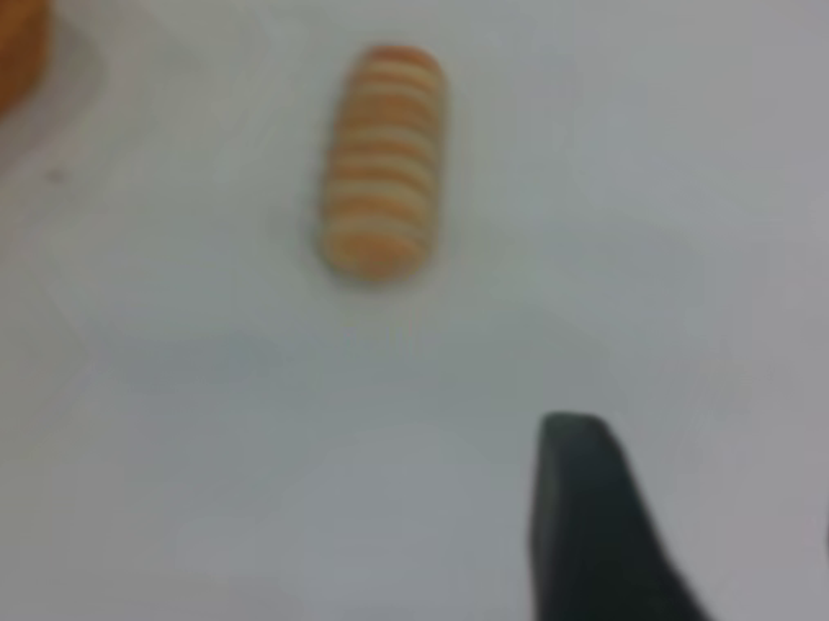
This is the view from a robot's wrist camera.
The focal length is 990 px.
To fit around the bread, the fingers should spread 6.6 centimetres.
